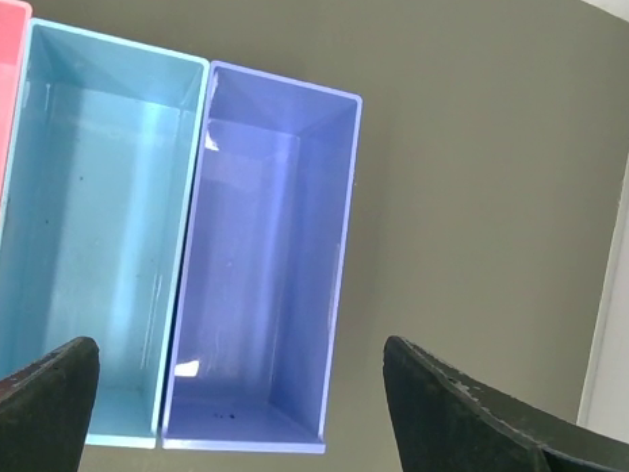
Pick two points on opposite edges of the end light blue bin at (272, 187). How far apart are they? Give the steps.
Actual size ≈ 16.7 cm
Edge pixels: (242, 450), (281, 78)
Apparent size = sqrt((281 - 242)^2 + (450 - 78)^2) = 374 px
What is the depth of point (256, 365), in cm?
30.8
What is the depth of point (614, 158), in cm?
37.8
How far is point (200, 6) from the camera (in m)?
0.302
